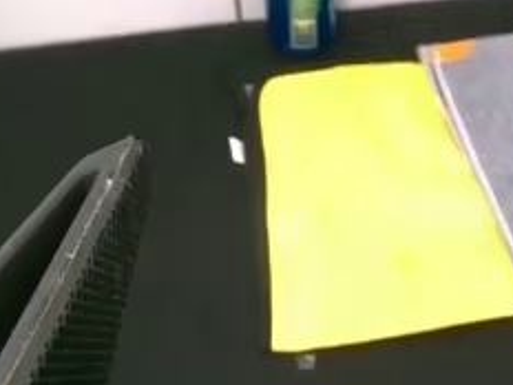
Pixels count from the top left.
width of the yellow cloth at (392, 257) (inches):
7
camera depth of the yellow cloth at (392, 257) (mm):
556
